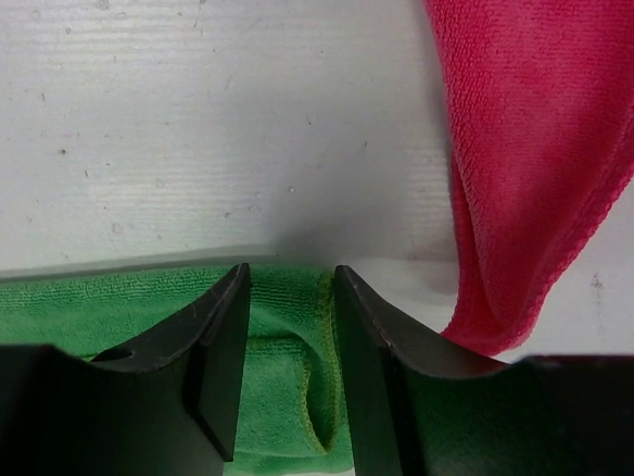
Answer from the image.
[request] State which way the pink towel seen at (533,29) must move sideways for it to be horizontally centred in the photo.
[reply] left
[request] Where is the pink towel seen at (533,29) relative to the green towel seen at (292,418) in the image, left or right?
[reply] right
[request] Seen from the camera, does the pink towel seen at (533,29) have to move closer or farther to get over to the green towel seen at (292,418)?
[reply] farther
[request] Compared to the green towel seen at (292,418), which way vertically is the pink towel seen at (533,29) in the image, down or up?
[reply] up
